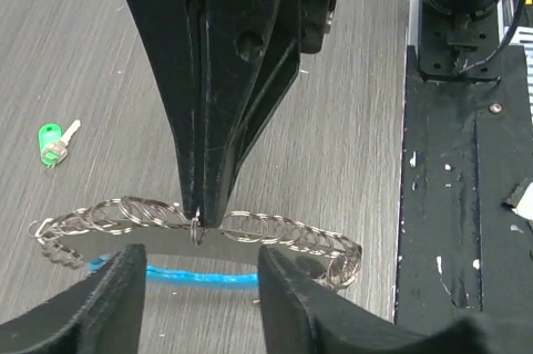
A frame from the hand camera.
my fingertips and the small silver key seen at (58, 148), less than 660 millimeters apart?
Yes
